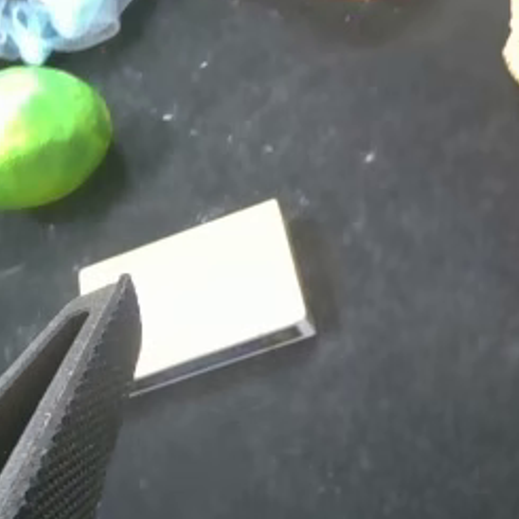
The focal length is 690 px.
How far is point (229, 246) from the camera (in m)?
0.30
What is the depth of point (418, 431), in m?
0.27
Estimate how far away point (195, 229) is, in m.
0.31
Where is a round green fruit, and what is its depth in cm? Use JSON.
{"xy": [26, 121], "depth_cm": 31.2}
